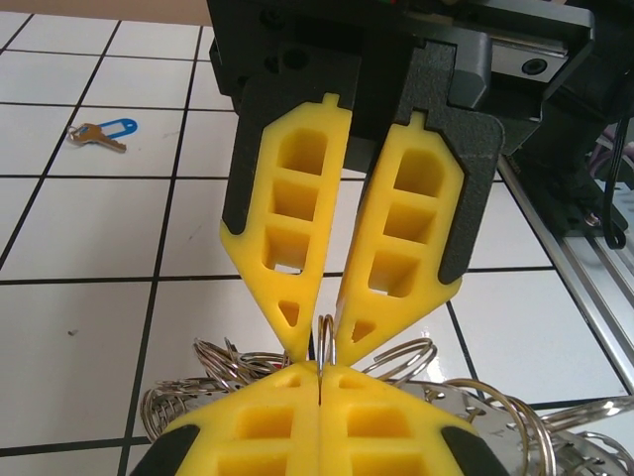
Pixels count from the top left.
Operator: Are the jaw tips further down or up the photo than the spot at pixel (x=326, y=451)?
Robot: Up
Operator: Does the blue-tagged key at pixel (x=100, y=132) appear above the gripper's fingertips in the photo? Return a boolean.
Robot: True
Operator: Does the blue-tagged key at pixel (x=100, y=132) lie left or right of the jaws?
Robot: Left
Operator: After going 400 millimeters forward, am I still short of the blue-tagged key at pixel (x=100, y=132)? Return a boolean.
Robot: False
